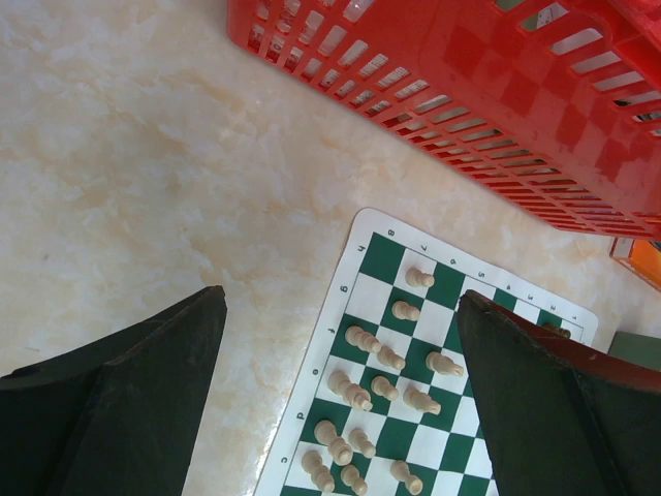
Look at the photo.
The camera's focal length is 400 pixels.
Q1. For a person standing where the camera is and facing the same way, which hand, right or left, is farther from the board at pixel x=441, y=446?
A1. left

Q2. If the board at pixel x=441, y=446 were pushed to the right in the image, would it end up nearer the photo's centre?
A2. no

